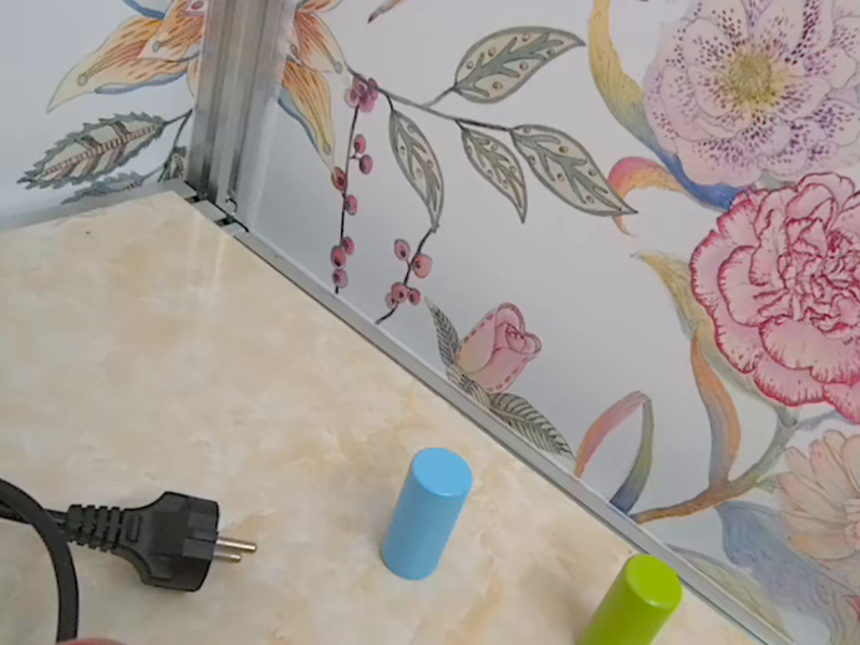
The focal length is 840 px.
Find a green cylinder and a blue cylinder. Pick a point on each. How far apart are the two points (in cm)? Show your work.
Green cylinder: at (649, 594), depth ≈ 38.4 cm
Blue cylinder: at (433, 496), depth ≈ 37.7 cm
Difference across the image ≈ 10.7 cm
Depth difference = 38.4 - 37.7 = 0.7 cm
Straight-line distance = √(difference across the image² + depth difference²) = √(10.7² + 0.7²) = 10.7 cm
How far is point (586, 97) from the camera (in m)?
0.490
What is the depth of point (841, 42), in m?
0.416
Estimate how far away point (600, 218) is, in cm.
51.1
